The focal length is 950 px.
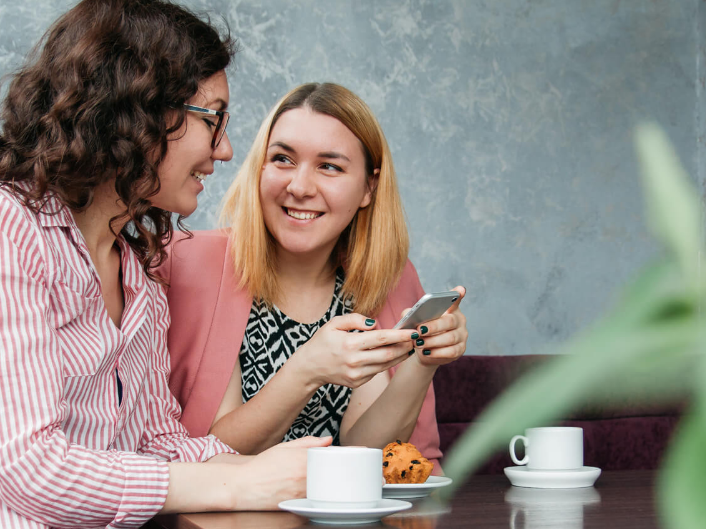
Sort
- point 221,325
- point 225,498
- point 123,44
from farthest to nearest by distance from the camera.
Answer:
point 221,325
point 123,44
point 225,498

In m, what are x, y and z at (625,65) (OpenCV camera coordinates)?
(0.84, -0.61, 2.93)

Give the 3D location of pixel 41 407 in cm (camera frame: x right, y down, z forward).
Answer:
(-36, 17, 111)

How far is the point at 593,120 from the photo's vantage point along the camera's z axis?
2.89m

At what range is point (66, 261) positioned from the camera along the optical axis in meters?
1.23

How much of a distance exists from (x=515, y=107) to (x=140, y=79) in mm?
1680

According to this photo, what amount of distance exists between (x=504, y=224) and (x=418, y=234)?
0.28 meters

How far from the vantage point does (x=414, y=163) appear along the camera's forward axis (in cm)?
265

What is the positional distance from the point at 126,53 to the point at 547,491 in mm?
838

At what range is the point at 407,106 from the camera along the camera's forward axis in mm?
2644

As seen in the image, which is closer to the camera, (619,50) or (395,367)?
(395,367)

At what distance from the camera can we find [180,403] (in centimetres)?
168

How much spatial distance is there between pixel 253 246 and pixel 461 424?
2.45ft

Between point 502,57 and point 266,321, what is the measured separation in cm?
134

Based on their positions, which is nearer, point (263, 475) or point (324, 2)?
point (263, 475)

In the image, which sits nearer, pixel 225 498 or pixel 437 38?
pixel 225 498

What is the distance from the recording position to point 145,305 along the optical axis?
4.65ft

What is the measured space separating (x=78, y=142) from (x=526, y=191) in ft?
5.81

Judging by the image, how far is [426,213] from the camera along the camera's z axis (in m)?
2.66

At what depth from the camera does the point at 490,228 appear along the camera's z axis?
2.73 meters

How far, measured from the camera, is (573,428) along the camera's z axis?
1.35 meters

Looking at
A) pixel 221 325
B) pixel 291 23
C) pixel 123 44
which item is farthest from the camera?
pixel 291 23

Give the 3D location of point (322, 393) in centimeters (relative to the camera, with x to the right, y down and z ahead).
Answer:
(-6, 25, 181)
